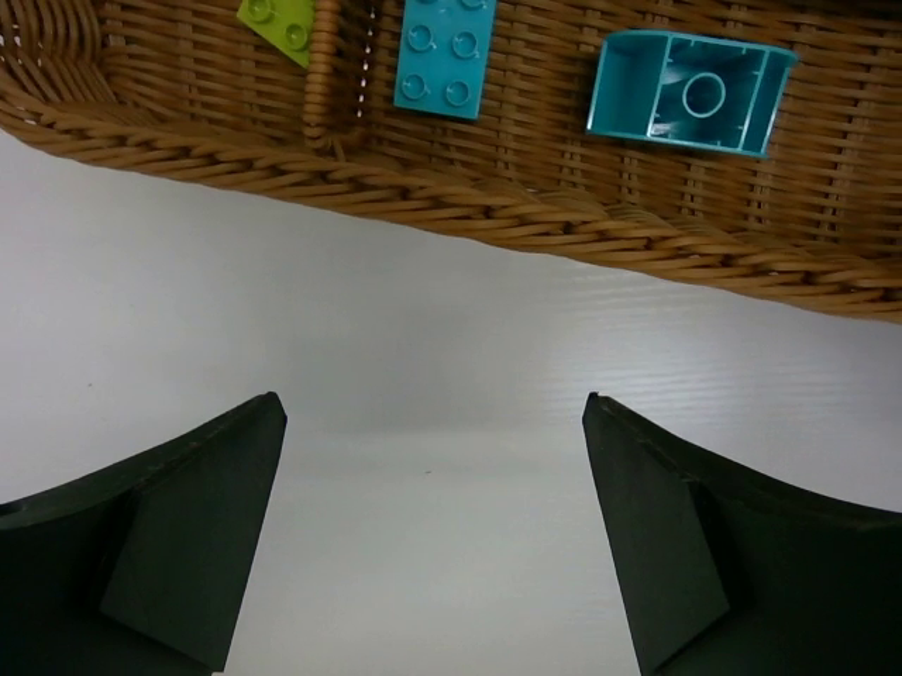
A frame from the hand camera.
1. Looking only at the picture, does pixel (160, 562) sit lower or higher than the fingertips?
Lower.
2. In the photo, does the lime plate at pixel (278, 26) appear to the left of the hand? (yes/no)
Yes.
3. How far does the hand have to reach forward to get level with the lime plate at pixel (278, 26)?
5.1 in.
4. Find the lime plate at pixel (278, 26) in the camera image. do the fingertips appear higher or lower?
Lower.
